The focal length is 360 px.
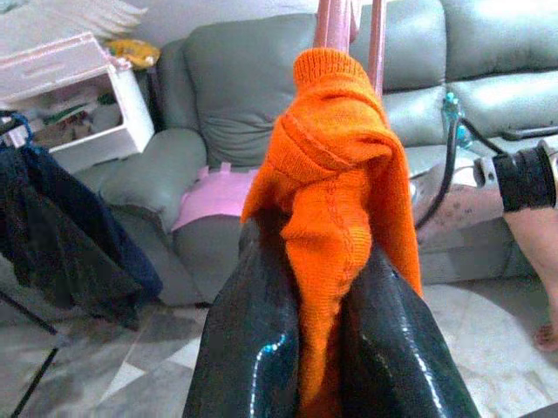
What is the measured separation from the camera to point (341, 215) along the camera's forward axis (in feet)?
0.21

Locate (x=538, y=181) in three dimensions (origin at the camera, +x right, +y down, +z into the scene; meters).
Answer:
(0.215, -0.022, 0.292)

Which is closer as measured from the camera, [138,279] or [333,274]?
[333,274]

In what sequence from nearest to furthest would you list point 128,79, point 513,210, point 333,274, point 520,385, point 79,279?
point 333,274
point 513,210
point 79,279
point 520,385
point 128,79

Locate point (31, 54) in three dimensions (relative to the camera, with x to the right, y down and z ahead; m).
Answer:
(-0.748, -0.460, 1.038)

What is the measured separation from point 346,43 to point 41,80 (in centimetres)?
132.8

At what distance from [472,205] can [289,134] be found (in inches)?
11.83

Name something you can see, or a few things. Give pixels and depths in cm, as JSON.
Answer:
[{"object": "orange cloth", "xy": [336, 200], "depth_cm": 6.7}]

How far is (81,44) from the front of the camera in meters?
1.04

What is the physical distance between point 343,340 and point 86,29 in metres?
1.66

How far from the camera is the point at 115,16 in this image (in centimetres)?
140.9

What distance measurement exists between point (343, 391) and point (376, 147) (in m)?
0.04

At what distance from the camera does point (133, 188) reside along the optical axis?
104.1 cm

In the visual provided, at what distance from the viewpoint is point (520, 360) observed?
1031 mm

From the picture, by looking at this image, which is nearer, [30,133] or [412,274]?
[412,274]

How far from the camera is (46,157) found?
0.85m

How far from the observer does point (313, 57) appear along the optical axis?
7.9 centimetres

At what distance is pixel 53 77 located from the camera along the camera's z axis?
1.10 meters
